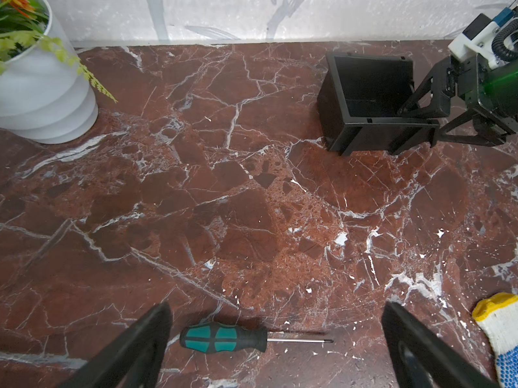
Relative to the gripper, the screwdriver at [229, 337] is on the left.
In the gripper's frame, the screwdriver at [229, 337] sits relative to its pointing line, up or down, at 0.130 m down.
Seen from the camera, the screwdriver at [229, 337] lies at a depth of 0.217 m.
